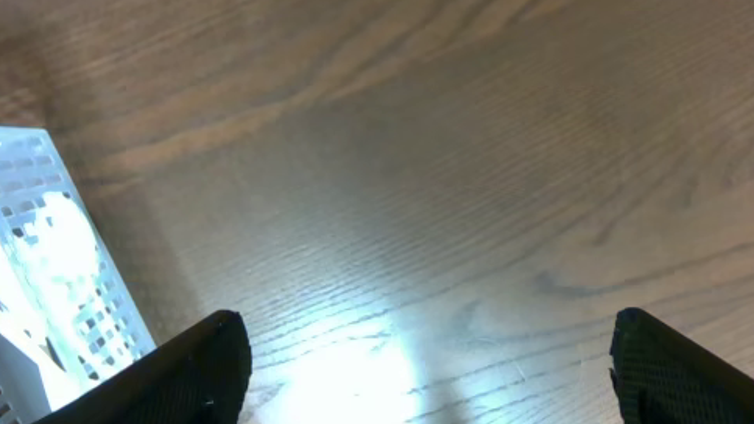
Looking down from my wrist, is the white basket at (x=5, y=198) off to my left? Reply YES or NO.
YES.

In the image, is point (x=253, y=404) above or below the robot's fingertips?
Below.

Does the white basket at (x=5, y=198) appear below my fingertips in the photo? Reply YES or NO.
NO.

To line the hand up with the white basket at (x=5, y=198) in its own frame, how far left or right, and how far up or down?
Left 9.3 in and down 2.5 in.

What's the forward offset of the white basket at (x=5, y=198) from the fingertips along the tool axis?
6.9 in.

